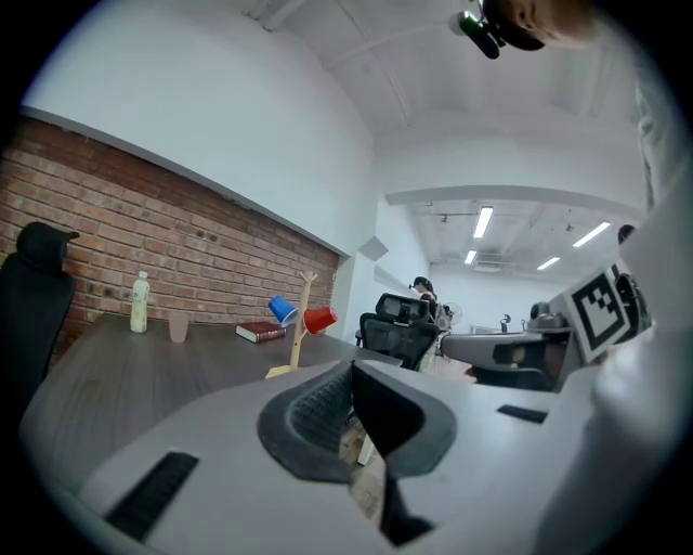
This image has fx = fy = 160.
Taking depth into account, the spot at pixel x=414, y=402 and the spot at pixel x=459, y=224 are 442 centimetres apart.
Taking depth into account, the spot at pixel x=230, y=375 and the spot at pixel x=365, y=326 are 83 centimetres apart.
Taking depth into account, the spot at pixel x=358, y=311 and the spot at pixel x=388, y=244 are 77 centimetres apart.
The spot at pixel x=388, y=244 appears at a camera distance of 171 centimetres.
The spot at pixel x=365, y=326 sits 106 centimetres from the camera.
